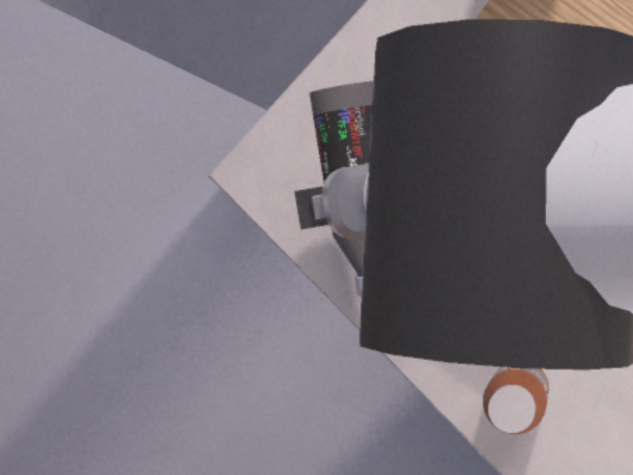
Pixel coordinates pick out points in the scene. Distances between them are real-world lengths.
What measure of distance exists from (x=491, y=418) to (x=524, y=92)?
365 mm

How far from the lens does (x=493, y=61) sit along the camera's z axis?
30.8 centimetres

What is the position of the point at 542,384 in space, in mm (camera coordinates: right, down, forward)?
(158, 102, 664)

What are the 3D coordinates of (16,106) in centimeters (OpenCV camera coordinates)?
(-56.1, -24.5, 183.3)

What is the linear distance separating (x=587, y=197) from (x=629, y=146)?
20 mm

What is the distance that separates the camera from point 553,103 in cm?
30.6

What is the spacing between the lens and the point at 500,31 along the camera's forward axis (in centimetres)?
30.8

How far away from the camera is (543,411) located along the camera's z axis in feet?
2.13

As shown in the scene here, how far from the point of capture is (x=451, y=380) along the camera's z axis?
0.74m

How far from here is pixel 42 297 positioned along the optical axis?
181.2 centimetres

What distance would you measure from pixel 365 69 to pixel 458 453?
0.99m

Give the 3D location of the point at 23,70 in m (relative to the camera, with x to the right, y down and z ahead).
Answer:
(-0.547, -0.310, 1.830)

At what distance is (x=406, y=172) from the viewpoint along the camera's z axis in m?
0.32

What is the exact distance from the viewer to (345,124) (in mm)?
617

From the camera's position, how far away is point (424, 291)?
317 millimetres
